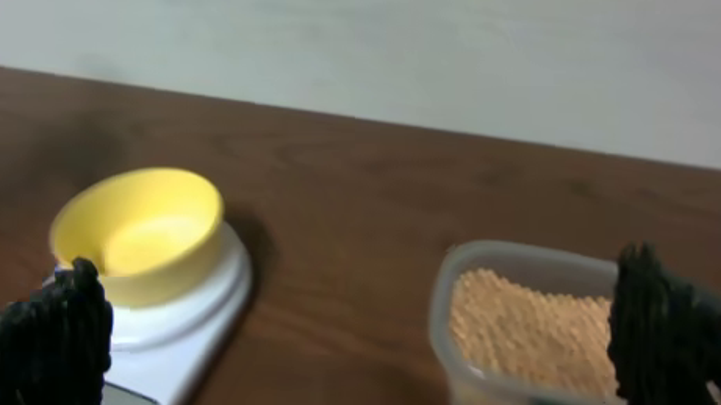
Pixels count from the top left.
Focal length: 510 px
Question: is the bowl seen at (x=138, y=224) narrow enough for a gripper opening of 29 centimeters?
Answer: Yes.

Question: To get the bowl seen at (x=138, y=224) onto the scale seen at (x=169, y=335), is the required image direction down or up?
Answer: down

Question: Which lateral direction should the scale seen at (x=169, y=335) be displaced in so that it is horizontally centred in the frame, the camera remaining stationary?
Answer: right

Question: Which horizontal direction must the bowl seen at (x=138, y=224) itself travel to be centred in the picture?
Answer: right

